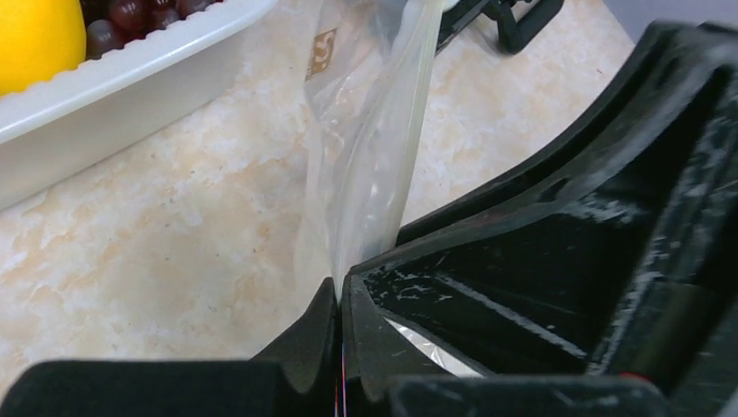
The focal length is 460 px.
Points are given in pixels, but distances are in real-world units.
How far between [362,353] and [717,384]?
0.082 metres

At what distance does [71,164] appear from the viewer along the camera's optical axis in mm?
299

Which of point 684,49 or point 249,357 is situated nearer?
point 684,49

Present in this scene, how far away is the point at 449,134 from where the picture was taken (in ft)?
1.491

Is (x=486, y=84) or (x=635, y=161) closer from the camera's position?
(x=635, y=161)

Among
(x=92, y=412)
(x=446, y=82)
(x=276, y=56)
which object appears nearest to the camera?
(x=92, y=412)

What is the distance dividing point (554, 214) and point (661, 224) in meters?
0.023

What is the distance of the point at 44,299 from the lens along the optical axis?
29.7cm

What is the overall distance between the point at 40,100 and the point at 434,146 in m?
0.322

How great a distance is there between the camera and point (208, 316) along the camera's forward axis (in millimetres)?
331

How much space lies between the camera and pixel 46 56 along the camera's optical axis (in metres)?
0.212

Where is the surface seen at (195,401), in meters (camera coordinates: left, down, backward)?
(0.012, 0.014, -0.032)

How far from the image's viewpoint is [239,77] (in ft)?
1.299

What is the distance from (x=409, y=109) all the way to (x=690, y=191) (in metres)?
0.086

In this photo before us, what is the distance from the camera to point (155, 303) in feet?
1.051

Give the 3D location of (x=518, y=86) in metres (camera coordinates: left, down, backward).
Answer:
(-0.158, -0.129, -0.505)

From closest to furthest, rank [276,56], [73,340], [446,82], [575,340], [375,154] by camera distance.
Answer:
[575,340] < [375,154] < [73,340] < [276,56] < [446,82]

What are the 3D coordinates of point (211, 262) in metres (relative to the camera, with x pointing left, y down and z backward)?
(0.119, 0.041, -0.343)

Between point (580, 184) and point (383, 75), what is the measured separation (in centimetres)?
8.2

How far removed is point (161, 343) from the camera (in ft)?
1.033

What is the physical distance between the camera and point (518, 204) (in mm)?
124

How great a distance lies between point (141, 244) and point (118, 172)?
5.9 centimetres

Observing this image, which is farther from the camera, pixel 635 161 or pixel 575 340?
pixel 575 340
